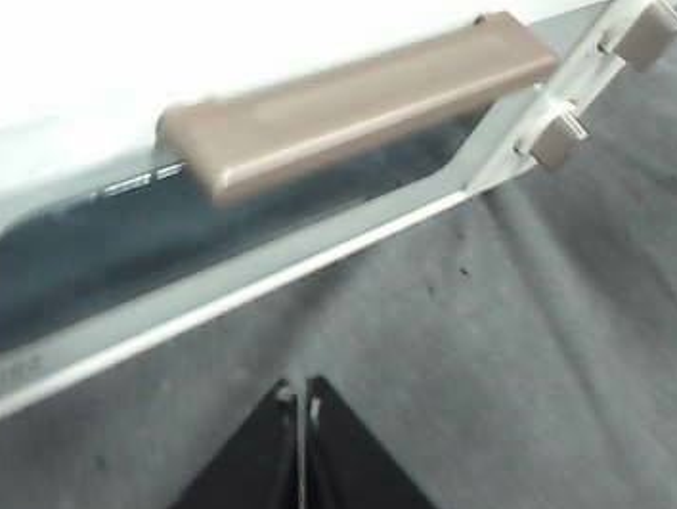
Between pixel (x=62, y=364) and the handle at (x=358, y=106), which is further from where the shot was taken? Reply in plain English.
Pixel (x=62, y=364) is deeper.
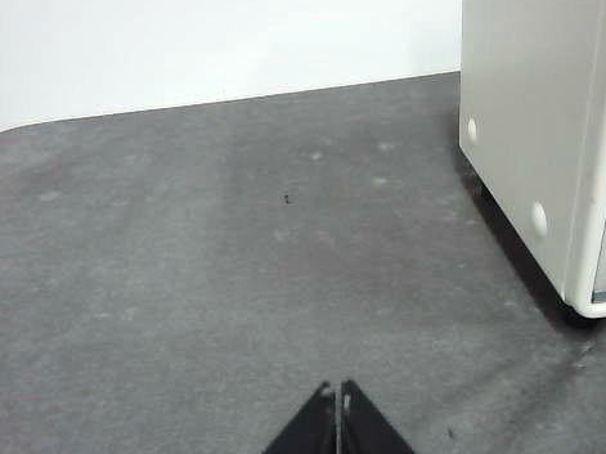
Between the oven at (x=535, y=106) and pixel (x=322, y=138), which is further from where the shot was taken? Reply in plain English.
Pixel (x=322, y=138) is deeper.
